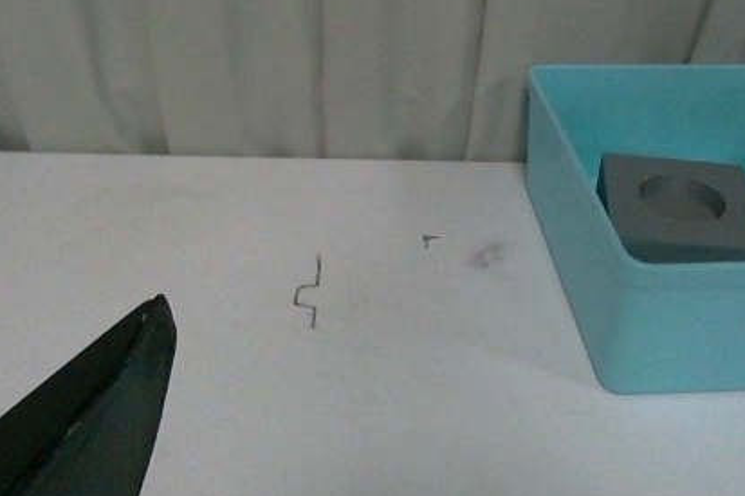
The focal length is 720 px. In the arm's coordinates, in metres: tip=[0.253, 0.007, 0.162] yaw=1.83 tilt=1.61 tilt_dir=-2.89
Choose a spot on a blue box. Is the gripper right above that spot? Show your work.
Blue box: pixel (677, 323)
Spot straight below the gripper: below the image
Error right in the image ≈ 0.151 m
Error up in the image ≈ 0.209 m
Image right, in the arm's axes = (cos(yaw), sin(yaw)) = (cos(1.83), sin(1.83)) = (-0.256, 0.967)
Image up, in the arm's axes = (-sin(yaw), cos(yaw)) = (-0.967, -0.256)
Move = error right × image right + error up × image up = 0.151 × (-0.256, 0.967) + 0.209 × (-0.967, -0.256) = (-0.241, 0.093) m
Target = tip + move = (0.253, 0.007) + (-0.241, 0.093) = (0.012, 0.100) m
Length of the move = √((-0.241)² + 0.093²) = 0.258 m
Lined up (within 0.02 m)? 0.258 ≥ 0.02, so no
